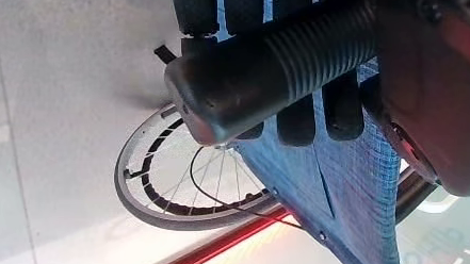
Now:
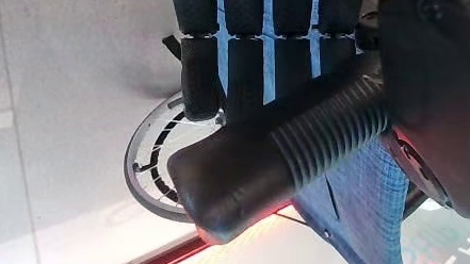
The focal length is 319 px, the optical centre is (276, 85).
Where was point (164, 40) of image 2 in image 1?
[156, 51]
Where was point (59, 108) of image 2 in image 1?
[55, 120]
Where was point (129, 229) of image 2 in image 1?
[129, 242]
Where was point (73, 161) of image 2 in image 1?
[70, 174]
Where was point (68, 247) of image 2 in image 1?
[68, 263]
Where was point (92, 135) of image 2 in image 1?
[89, 147]
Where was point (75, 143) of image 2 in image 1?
[72, 156]
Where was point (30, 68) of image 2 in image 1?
[26, 82]
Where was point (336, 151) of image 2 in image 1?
moved
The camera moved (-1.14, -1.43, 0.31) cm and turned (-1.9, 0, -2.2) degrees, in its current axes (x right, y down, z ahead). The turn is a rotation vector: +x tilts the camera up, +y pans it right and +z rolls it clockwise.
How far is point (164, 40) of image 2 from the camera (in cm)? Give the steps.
Same point in image 1: (156, 51)
Lens distortion: small
Without the rotation = (156, 51) rotated by (1.9, 0, 2.2) degrees = (157, 36)
Parallax in x = 157 - 164 = -7 px, too small to triangulate
Estimated depth ≈ 81.5 cm
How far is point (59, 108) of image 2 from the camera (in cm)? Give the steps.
Same point in image 1: (55, 120)
Lens distortion: small
Without the rotation = (55, 120) rotated by (1.9, 0, 2.2) degrees = (55, 101)
Parallax in y = 101 - 108 = -7 px, too small to triangulate
Estimated depth ≈ 71.0 cm
